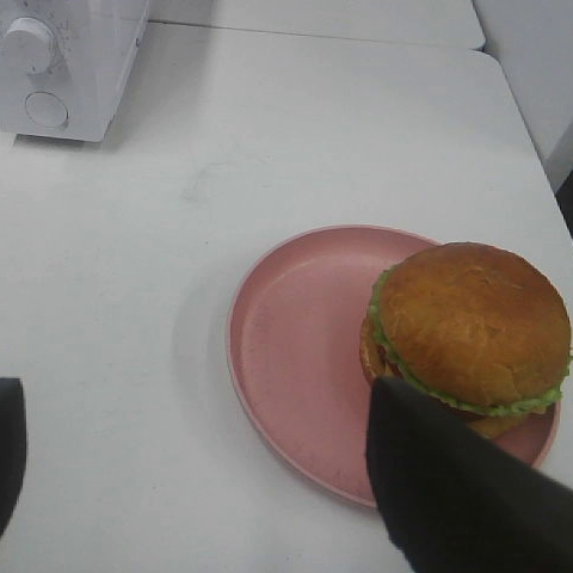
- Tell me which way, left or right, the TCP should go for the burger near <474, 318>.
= right
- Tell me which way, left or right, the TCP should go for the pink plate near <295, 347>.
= right
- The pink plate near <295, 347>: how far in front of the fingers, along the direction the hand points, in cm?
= 25.0
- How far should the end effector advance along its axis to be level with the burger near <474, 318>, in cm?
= 17.3
